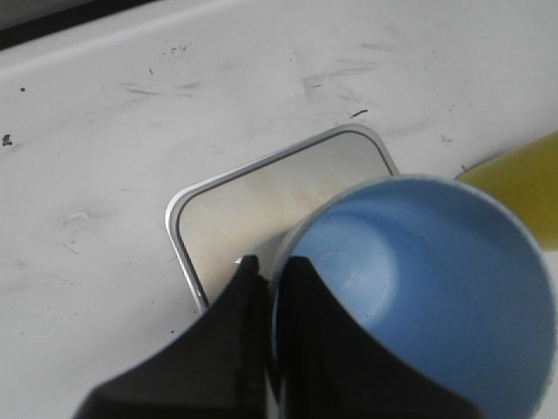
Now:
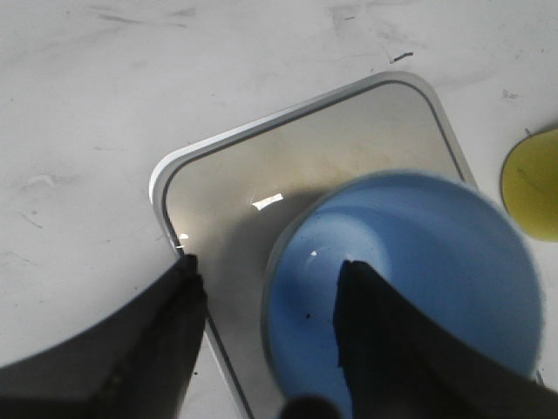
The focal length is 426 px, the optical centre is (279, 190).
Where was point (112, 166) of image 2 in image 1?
[134, 203]
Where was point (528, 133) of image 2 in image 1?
[464, 169]
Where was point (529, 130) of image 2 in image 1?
[465, 166]
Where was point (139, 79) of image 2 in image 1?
[156, 136]
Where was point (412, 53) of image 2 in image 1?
[367, 110]
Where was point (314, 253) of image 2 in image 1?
moved
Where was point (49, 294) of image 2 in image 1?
[83, 307]
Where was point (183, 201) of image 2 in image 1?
[193, 225]
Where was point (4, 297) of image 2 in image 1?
[47, 310]
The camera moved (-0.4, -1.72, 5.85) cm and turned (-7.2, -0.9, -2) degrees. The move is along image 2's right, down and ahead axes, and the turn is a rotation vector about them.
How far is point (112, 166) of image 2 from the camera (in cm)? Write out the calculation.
Match in image 1: (134, 203)
Lens distortion: small
Without the rotation = (134, 203) rotated by (7.2, 0.9, 2) degrees = (141, 144)
Disparity in x = 141 - 112 = 29 px
Pixels from centre = 141 - 279 = -138 px
Depth = (focal length * move right - pixels from centre * move ahead) / disparity = (426 * (-0.4) - (-138) * 5.85) / 29 = (-170.4 - (-807.3)) / 29 = 636.9 / 29 = 22.0 cm
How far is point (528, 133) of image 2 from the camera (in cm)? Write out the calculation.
Match in image 1: (464, 169)
Lens distortion: small
Without the rotation = (464, 169) rotated by (7.2, 0.9, 2) degrees = (476, 121)
Disparity in x = 476 - 528 = -52 px
Pixels from centre = 476 - 279 = 197 px
Depth = (focal length * move right - pixels from centre * move ahead) / disparity = (426 * (-0.4) - 197 * 5.85) / (-52) = (-170.4 - 1152.45) / (-52) = -1322.85 / (-52) = 25.4 cm
